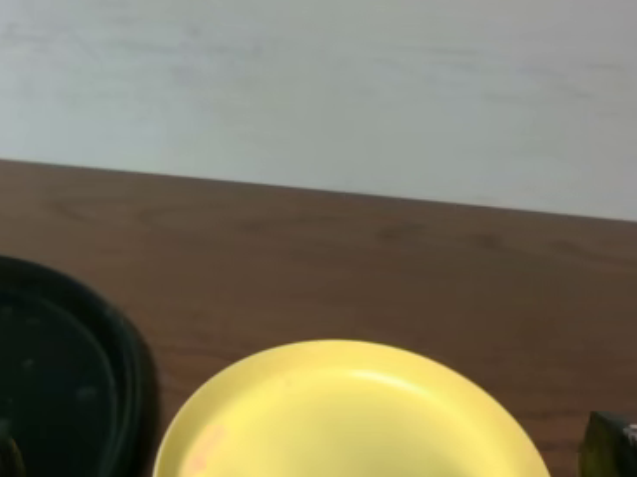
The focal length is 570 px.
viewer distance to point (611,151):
58.9 cm
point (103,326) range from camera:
37.0 cm
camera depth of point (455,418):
32.4 cm
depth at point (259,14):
55.8 cm
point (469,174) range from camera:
61.2 cm
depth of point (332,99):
58.8 cm
